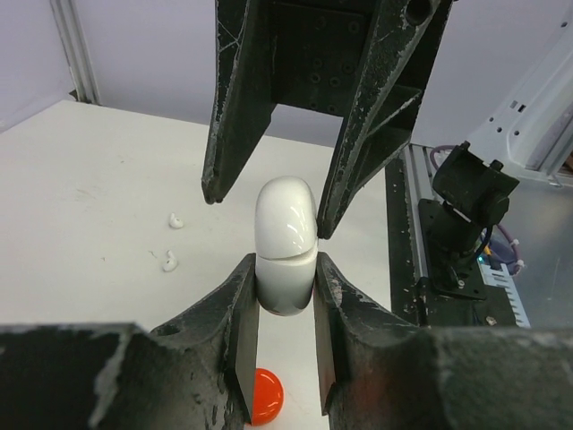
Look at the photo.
Is it the spot at pixel column 358, row 343 or the spot at pixel column 283, row 30 that's closer to the camera?
Answer: The spot at pixel column 358, row 343.
What's the z-distance of the spot at pixel column 98, row 256 from the camera?
Answer: 43.4 centimetres.
Depth check: is the spot at pixel column 365, row 106 in front of the spot at pixel column 365, row 14 from the camera's point of view? Write 1 for yes and 0 for no.
Answer: 1
Work out how far the spot at pixel column 315, row 297 is from the camera's viewpoint.
Answer: 12.5 centimetres.
